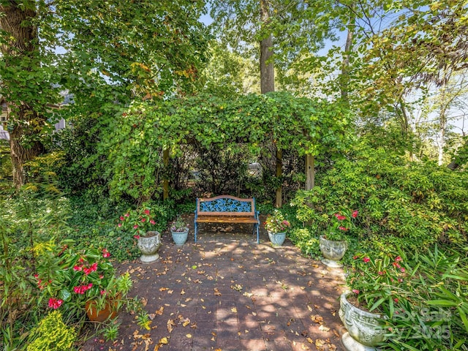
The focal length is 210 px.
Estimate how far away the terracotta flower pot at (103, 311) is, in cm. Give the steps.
Opposite edges: (85, 309), (116, 309)
Real size ~ 34.4 cm
Size in pixels = 116 - 85 = 31 px
Depth = focal length * real size / size in pixels = 210 * 34.4 / 31 = 233.0 cm
